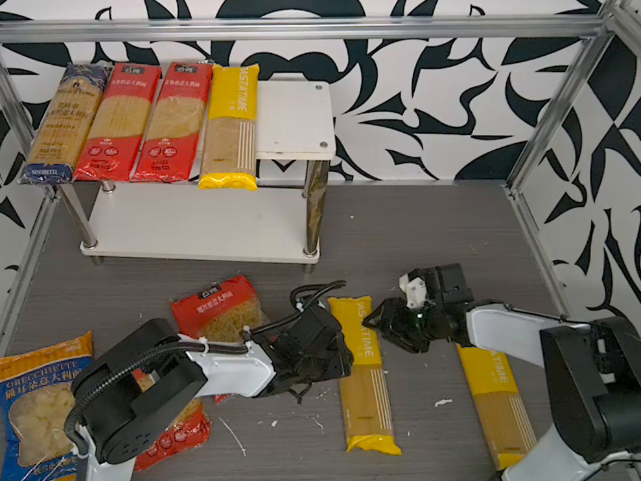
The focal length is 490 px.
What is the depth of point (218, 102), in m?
0.854
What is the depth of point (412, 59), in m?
1.032
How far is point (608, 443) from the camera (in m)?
0.470
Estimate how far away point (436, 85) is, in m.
1.083
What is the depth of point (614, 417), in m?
0.473
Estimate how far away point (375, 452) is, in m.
0.818
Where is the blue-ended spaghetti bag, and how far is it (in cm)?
(62, 129), 80.1 cm
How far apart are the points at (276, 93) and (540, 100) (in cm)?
63.6
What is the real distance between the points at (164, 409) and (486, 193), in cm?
104.4
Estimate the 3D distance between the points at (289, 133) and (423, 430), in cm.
56.5
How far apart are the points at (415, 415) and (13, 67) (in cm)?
105.0
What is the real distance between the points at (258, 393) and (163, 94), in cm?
53.7
